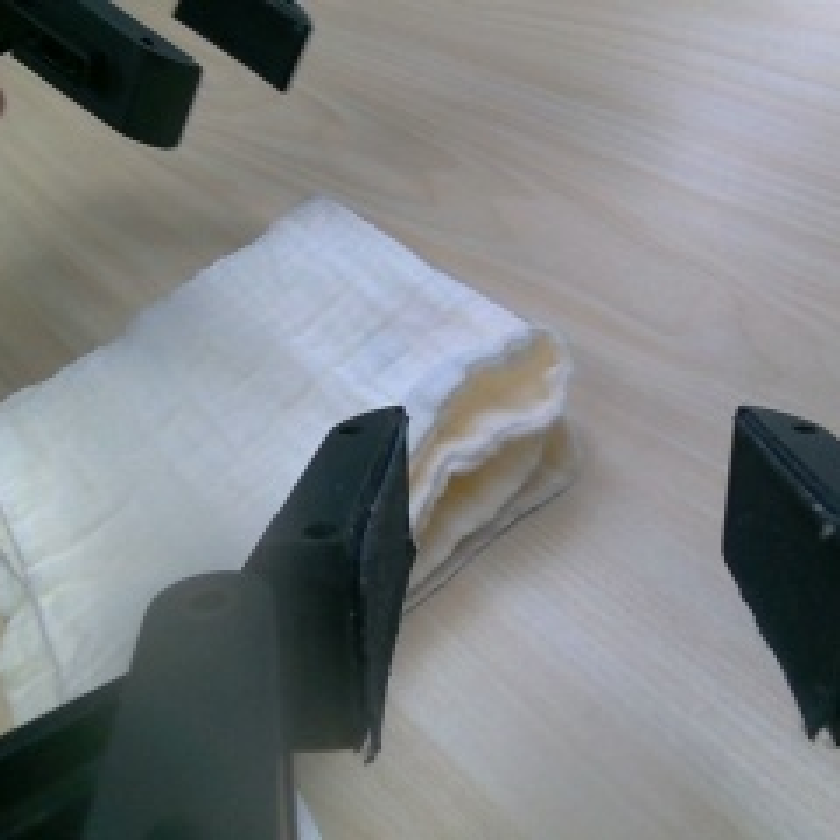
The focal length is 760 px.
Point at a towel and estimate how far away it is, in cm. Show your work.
Pixel: (124, 470)
Endpoints: (5, 635), (502, 309)
Apparent span = √((502 − 5)² + (635 − 309)²) = 594 px
Real span ≈ 15.3 cm
Depth = focal length × real span ÷ apparent span = 760 × 15.3 ÷ 594 = 19.6 cm
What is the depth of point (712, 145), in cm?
27.4
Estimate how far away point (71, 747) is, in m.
0.061
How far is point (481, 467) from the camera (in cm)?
17.5
